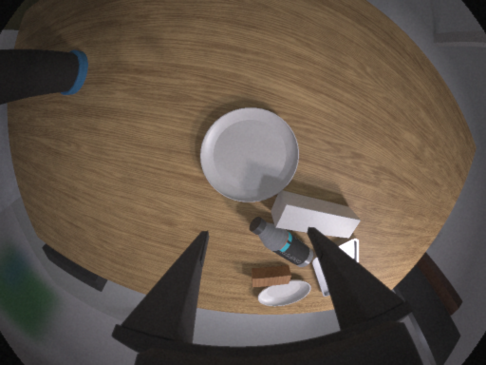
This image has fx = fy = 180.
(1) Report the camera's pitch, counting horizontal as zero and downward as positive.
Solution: Around 65 deg.
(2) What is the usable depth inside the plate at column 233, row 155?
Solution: Around 1.1 centimeters.
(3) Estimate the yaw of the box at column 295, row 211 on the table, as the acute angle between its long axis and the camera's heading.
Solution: Around 71 deg.
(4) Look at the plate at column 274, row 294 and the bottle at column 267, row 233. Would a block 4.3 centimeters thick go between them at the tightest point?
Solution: Yes.
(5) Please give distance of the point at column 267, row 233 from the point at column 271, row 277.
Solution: Around 14.9 centimeters.
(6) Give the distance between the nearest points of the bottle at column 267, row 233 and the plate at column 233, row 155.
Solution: Around 3.0 centimeters.
